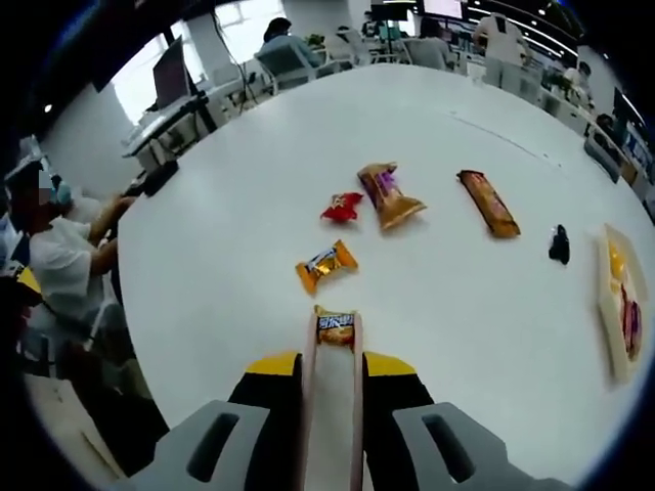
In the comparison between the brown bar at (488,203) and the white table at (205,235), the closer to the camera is the brown bar.
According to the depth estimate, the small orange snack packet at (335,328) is one hundred twenty-eight millimetres from the camera.
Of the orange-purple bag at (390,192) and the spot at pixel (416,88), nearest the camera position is the orange-purple bag at (390,192).
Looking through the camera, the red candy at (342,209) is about one hundred seventy-six millimetres away.
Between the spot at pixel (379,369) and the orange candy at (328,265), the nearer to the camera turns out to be the spot at pixel (379,369).
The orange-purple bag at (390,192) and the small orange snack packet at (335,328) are one hundred fourteen millimetres apart.
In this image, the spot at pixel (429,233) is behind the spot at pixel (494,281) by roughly thirty-four millimetres.
